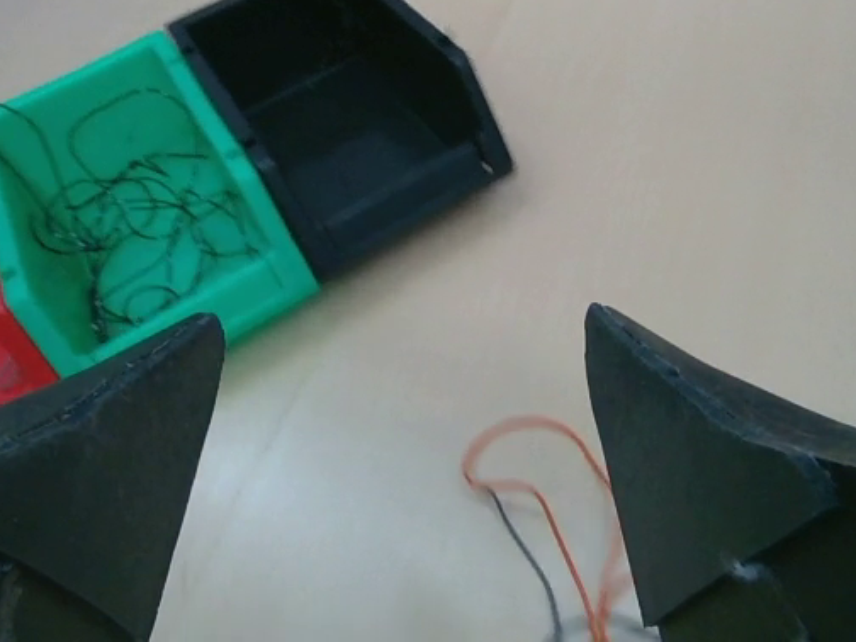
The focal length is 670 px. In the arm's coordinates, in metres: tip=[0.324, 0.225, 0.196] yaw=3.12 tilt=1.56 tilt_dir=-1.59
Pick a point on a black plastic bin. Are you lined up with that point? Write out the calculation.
Black plastic bin: at (355, 106)
Going straight down, the gripper lands at: (474, 538)
Gap right in the image ≈ -0.064 m
Gap up in the image ≈ 0.267 m
Image right, in the arm's axes = (cos(yaw), sin(yaw)) = (cos(3.12), sin(3.12)) = (-1.000, 0.022)
Image up, in the arm's axes = (-sin(yaw), cos(yaw)) = (-0.022, -1.000)
Move = gap right × image right + gap up × image up = -0.064 × (-1.000, 0.022) + 0.267 × (-0.022, -1.000) = (0.058, -0.268) m
Target = tip + move = (0.324, 0.225) + (0.058, -0.268) = (0.382, -0.043) m
Distance to move = √(0.058² + (-0.268)²) = 0.274 m
Lined up (within 0.02 m)? 0.274 ≥ 0.02, so no
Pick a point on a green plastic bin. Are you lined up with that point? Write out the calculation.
Green plastic bin: at (133, 218)
Going straight down, the gripper lands at: (474, 538)
Gap right in the image ≈ -0.196 m
Gap up in the image ≈ 0.186 m
Image right, in the arm's axes = (cos(yaw), sin(yaw)) = (cos(3.12), sin(3.12)) = (-1.000, 0.022)
Image up, in the arm's axes = (-sin(yaw), cos(yaw)) = (-0.022, -1.000)
Move = gap right × image right + gap up × image up = -0.196 × (-1.000, 0.022) + 0.186 × (-0.022, -1.000) = (0.192, -0.190) m
Target = tip + move = (0.324, 0.225) + (0.192, -0.190) = (0.516, 0.035) m
Distance to move = √(0.192² + (-0.190)²) = 0.270 m
Lined up (within 0.02 m)? 0.270 ≥ 0.02, so no
